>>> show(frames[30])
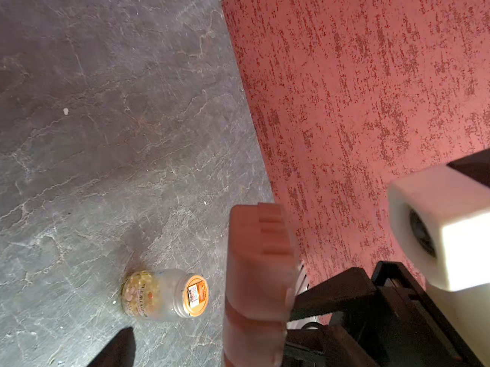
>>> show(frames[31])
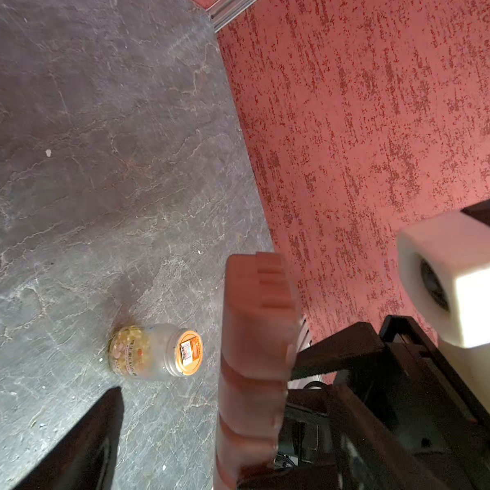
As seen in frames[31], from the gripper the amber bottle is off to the left.
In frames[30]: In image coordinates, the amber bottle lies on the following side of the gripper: left.
